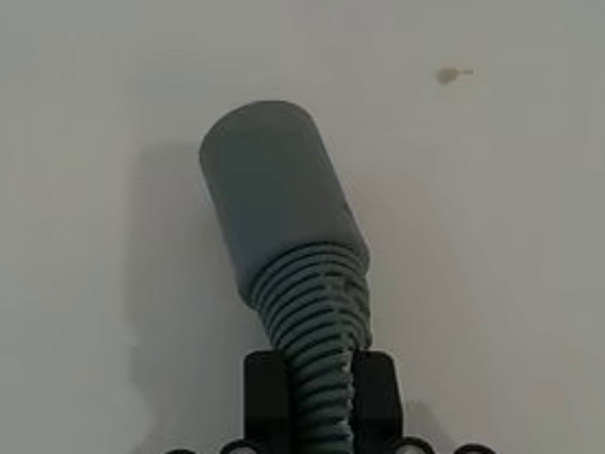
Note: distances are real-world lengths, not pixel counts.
- Euclidean distance pixel [577, 117] to pixel [489, 402]: 8cm
- lens-to-pixel [568, 38] distance: 22cm
- depth to pixel [137, 441]: 18cm
- pixel [275, 25] or pixel [489, 402] in front: Pixel [489, 402]
